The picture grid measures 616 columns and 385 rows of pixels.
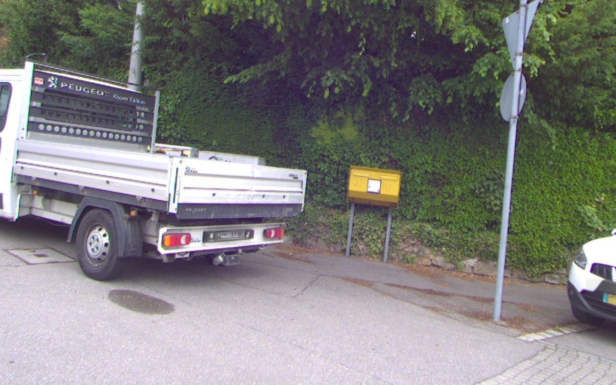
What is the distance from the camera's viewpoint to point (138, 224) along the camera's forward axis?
213 inches

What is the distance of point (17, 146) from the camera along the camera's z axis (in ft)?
20.9

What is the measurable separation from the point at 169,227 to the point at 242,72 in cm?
448

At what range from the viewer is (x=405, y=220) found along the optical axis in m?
9.06

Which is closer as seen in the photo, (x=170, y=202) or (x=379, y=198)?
(x=170, y=202)

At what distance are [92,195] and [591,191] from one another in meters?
7.81

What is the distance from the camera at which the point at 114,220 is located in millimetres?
5418

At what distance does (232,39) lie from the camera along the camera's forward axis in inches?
349

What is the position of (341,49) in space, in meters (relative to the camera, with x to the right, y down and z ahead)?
(0.55, -2.20, 8.34)

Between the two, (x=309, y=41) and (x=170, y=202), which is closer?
(x=170, y=202)

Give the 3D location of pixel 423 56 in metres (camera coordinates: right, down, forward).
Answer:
(1.79, -2.03, 8.02)

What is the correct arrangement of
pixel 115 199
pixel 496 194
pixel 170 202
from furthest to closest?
pixel 496 194, pixel 115 199, pixel 170 202

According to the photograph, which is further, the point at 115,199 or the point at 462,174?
the point at 462,174

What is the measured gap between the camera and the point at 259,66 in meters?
7.96

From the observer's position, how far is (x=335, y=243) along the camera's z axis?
925cm

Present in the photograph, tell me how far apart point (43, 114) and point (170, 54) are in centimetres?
338

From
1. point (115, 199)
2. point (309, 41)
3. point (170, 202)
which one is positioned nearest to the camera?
point (170, 202)

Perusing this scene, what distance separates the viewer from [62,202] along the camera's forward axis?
6.51 m

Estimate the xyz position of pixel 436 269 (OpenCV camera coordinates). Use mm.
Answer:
(2215, 1262, 9052)

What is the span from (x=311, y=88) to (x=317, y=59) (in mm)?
939

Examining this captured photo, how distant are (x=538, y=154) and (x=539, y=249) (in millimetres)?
1536

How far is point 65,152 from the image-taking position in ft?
19.1

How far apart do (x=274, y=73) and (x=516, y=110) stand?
414cm
